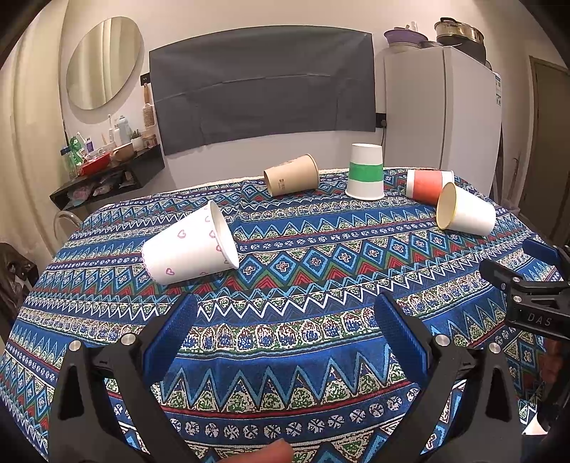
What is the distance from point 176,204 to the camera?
0.404m

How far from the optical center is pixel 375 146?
323 millimetres

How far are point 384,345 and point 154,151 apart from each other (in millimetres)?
1180

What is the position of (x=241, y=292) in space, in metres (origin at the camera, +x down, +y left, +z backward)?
(0.061, 0.042, -0.211)

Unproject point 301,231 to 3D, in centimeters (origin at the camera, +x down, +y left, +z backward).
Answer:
(-0.2, -2.4, -29.8)

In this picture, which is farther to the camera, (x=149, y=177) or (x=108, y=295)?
(x=149, y=177)

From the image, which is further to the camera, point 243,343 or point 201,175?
point 201,175

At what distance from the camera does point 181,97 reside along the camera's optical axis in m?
0.855

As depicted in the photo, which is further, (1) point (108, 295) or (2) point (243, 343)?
(1) point (108, 295)

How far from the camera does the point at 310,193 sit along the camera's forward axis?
401 mm

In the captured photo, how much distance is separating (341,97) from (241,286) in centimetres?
112.7

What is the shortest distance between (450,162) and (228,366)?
98.9cm

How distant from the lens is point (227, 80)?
0.851m

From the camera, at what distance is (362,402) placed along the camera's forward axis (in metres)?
0.111

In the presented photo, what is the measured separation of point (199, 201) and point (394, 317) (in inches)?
15.98

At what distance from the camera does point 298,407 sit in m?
0.115

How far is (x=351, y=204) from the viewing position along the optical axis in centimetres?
35.2

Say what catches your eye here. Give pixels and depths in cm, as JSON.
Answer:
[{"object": "green-banded cup", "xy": [365, 171], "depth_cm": 33.9}]
